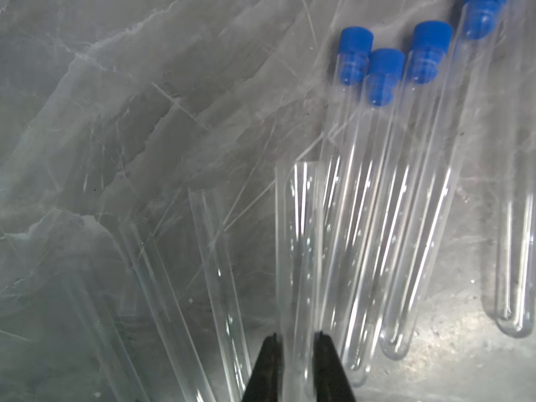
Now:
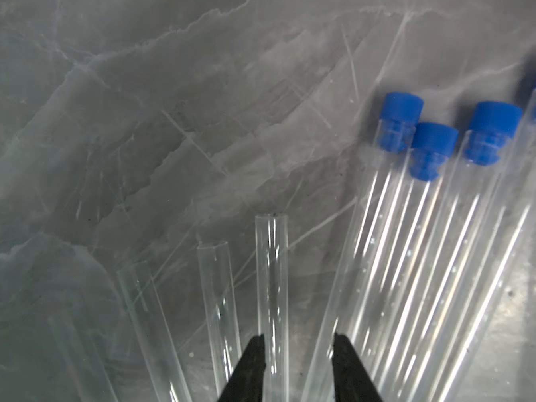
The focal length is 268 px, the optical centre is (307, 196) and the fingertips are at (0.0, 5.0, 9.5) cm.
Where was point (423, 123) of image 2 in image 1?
[374, 51]
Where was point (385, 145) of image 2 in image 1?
[345, 76]
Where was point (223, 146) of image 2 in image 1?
[205, 105]
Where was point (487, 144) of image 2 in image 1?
[426, 60]
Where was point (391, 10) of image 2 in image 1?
out of view
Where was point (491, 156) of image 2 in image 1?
[431, 71]
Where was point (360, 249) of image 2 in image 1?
[330, 179]
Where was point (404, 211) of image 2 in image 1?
[366, 137]
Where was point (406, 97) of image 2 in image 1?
[358, 30]
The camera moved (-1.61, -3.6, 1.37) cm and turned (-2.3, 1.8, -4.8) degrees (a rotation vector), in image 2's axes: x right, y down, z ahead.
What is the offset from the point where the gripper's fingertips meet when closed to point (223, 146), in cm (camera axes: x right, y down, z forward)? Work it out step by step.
Match in image 1: (205, 105)
Lens distortion: small
Without the rotation = (205, 105) rotated by (2.3, -1.8, 4.8) degrees = (202, 83)
Shift in y = 83 - 146 = -63 px
Pixels from centre = 83 - 196 = -113 px
Depth = (focal length * move down - pixels from centre * move ahead) / shift = (268 * (-3.6) - (-113) * 1.37) / (-63) = (-964.8 - (-154.81)) / (-63) = -809.99 / (-63) = 12.9 cm
Right of the camera = (x - centre x) * depth / focal length = (223 - 307) * 12.9 / 268 = -4.0 cm
Down from the camera = (y - centre y) * depth / focal length = (146 - 196) * 12.9 / 268 = -2.4 cm
Offset = (right, down, depth) - fingertips = (-4.0, -2.4, 12.9) - (0.0, 5.0, 9.5) = (-4.0, -7.4, 3.4) cm
Between the fingers? no
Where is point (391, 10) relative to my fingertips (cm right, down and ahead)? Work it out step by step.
Match in image 1: out of view, so can't triangulate
Depth by eye ~ 11.5 cm
Right of the camera ~ 3.6 cm
Down from the camera ~ -7.5 cm
Offset = (right, down, depth) - fingertips = (3.6, -7.5, 11.5) - (0.0, 5.0, 9.5) = (3.6, -12.5, 2.0) cm
Between the fingers? no
